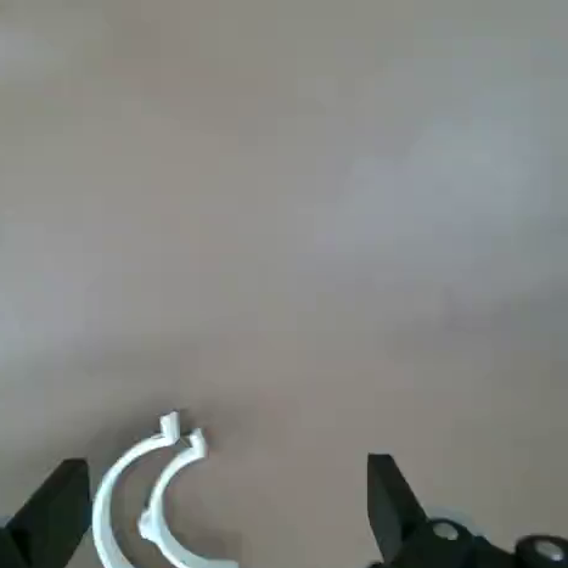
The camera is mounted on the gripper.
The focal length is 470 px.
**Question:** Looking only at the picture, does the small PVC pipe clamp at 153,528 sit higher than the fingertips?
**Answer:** No.

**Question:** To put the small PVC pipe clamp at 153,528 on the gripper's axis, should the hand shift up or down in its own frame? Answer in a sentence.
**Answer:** To aim directly at the small PVC pipe clamp at 153,528, the end effector must shift, in its own frame, down.

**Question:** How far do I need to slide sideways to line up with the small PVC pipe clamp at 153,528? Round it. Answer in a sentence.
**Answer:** Measured sideways from the fingers, the position of the small PVC pipe clamp at 153,528 is 9 cm to the left.

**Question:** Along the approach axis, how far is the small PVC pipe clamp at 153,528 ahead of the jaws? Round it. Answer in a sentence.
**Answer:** The approach-axis offset between the TCP and the small PVC pipe clamp at 153,528 is 26 cm.

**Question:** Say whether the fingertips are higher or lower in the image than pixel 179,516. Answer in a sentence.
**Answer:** In the image, the fingertips appear higher than pixel 179,516.

